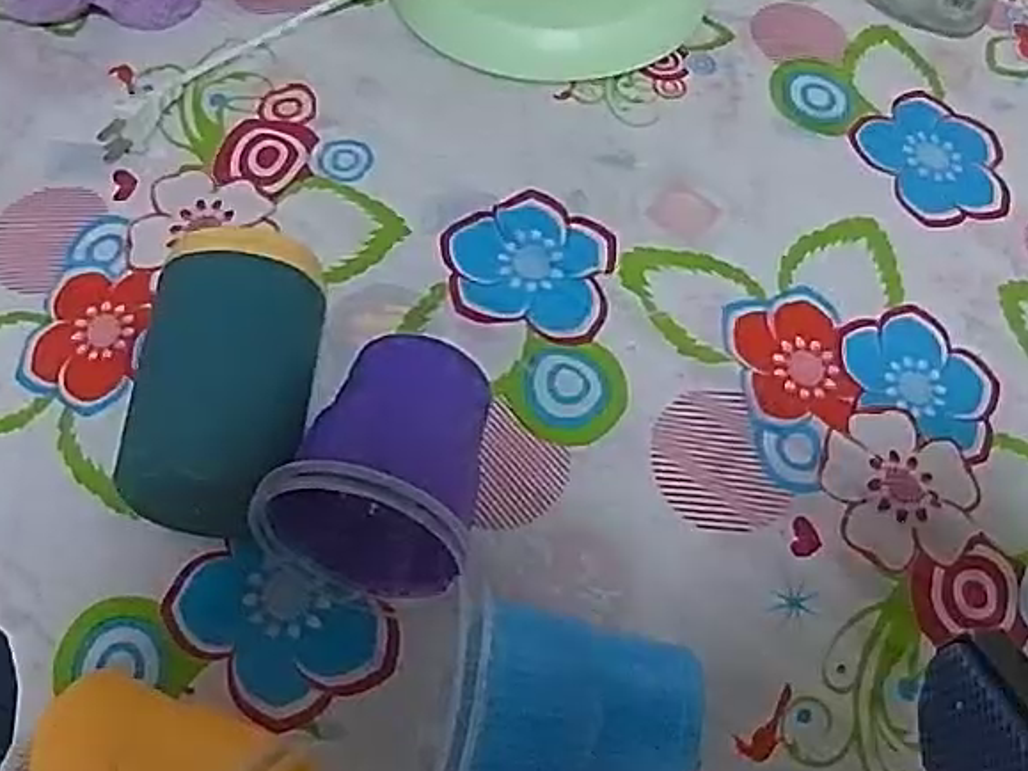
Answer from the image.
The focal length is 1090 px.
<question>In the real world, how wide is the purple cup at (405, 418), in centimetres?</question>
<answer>6.2 centimetres</answer>
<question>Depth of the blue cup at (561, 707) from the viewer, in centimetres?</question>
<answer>30.4 centimetres</answer>
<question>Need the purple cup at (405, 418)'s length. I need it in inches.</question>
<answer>3.6 inches</answer>
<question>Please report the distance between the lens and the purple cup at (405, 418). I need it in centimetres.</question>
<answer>36.8 centimetres</answer>
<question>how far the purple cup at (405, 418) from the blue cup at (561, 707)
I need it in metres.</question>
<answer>0.113 metres</answer>
